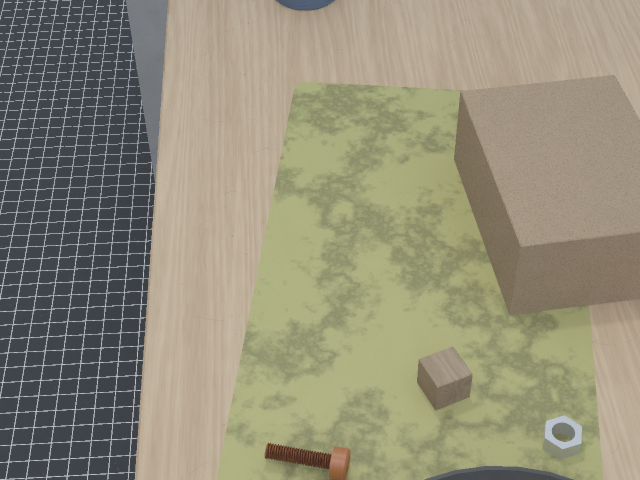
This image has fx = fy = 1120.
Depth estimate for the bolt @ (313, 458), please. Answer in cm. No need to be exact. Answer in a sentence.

The distance from the camera to the bolt @ (313, 458) comes out to 79 cm.

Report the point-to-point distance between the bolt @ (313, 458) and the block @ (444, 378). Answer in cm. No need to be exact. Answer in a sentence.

The real-world distance between the bolt @ (313, 458) and the block @ (444, 378) is approximately 11 cm.

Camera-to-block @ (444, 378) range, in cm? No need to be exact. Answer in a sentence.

The block @ (444, 378) appears at a camera distance of 82 cm.

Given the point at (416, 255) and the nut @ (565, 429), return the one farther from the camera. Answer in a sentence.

From the camera's viewpoint, the farther of the point at (416, 255) and the nut @ (565, 429) is the point at (416, 255).

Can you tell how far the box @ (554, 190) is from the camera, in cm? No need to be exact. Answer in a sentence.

The box @ (554, 190) appears at a camera distance of 88 cm.

